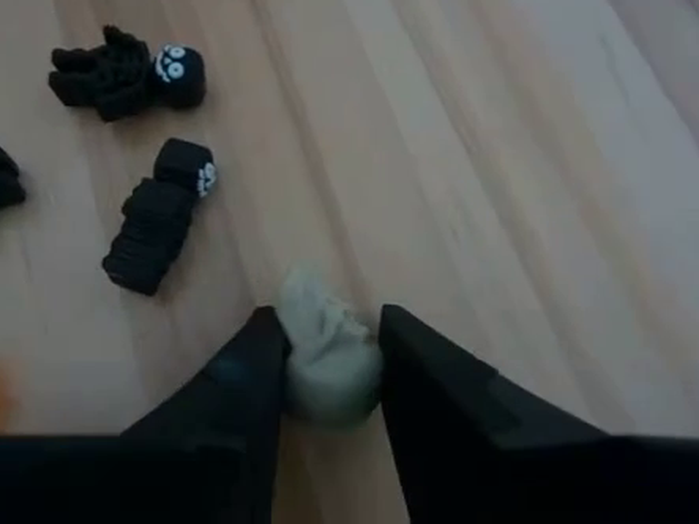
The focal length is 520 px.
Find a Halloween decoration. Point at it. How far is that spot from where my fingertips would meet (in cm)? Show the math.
Where the fingertips would meet: at (327, 330), depth ≈ 10.9 cm
Halloween decoration: at (108, 79), depth ≈ 11.5 cm
Forward = object depth − fingertip depth = 11.5 − 10.9 = 0.6 cm
Right of the fingertips ≈ -4.8 cm
Down from the fingertips ≈ -5.5 cm
Total distance = √(forward² + right² + down²) = √(0.6² + (-4.8)² + (-5.5)²) = 7.3 cm
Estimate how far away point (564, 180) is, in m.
0.123
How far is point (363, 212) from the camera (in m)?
0.119
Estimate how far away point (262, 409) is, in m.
0.074
